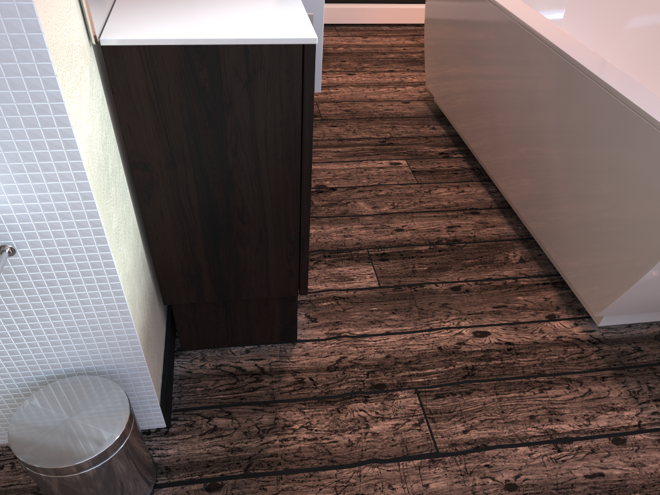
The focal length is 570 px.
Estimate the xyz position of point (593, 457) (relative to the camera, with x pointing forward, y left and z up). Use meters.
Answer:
(1.40, -0.65, -0.46)

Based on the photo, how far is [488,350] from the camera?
1.65 m

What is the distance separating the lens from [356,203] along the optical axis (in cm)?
220

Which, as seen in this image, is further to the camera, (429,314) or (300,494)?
(429,314)

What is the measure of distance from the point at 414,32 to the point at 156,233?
10.5 ft

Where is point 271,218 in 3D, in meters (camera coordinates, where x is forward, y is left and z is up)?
(1.28, 0.13, 0.12)

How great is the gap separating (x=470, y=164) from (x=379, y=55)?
1383 mm

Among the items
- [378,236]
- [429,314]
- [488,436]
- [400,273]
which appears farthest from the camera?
[378,236]

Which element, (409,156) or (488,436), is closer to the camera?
(488,436)

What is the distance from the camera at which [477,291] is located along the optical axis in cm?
184

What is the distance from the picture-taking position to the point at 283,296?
4.89 feet

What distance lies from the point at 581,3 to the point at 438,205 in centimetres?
134

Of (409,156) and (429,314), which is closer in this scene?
(429,314)

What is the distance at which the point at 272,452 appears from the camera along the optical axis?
4.51 ft

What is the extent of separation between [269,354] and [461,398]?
54cm

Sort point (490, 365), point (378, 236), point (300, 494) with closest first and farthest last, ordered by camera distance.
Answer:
point (300, 494)
point (490, 365)
point (378, 236)

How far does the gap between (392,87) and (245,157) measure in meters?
2.19

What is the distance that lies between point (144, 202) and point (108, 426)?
1.48 feet

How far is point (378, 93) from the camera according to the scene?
3054 millimetres

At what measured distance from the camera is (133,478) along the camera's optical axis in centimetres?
117

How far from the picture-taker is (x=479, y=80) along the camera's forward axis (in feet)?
7.28

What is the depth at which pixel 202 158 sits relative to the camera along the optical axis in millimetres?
1142

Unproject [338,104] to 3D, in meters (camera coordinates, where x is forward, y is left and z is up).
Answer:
(2.93, -0.04, 0.85)
